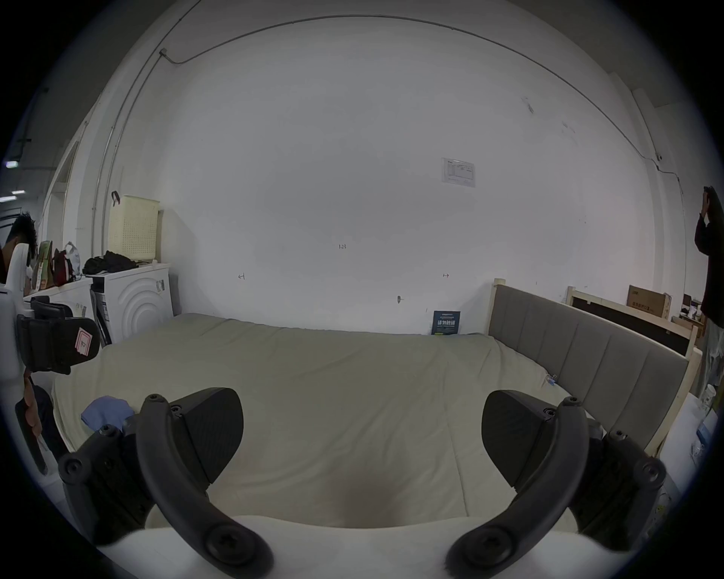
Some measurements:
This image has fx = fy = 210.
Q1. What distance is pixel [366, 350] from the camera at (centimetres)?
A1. 93.8

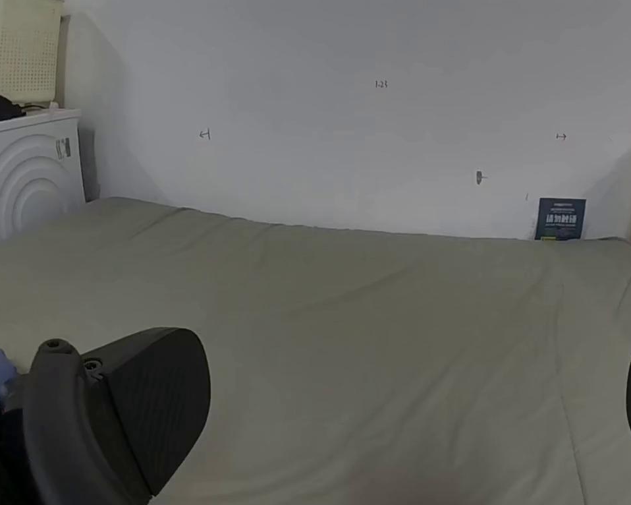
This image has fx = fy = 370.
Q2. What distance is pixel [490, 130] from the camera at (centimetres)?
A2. 104.5

